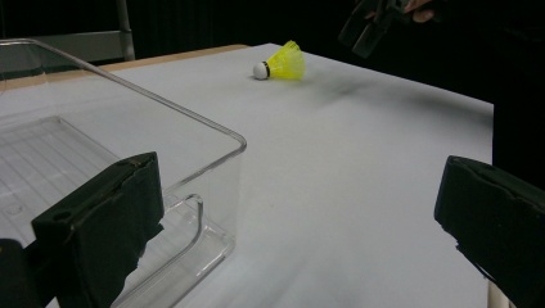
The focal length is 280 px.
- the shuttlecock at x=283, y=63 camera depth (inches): 18.5
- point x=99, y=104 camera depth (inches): 8.8
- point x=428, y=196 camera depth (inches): 10.1
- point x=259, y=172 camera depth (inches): 9.9
